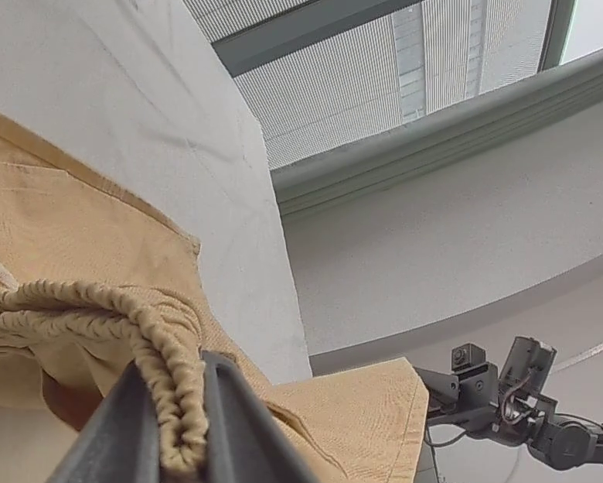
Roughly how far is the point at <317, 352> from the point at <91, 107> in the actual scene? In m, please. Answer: Around 1.936 m.
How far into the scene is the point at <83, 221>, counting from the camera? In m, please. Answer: It's about 0.320 m away.
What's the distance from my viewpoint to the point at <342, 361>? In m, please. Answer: 2.333 m.
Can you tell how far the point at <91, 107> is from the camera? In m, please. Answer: The point at <91, 107> sits about 0.383 m away.
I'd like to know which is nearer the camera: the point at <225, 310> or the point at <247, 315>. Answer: The point at <225, 310> is closer.
